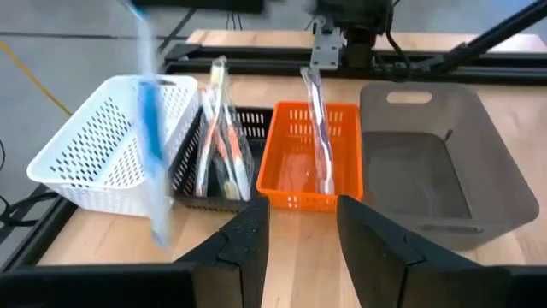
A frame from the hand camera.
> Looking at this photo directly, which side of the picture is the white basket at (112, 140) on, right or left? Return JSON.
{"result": "left"}
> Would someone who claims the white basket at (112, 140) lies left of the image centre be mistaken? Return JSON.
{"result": "no"}
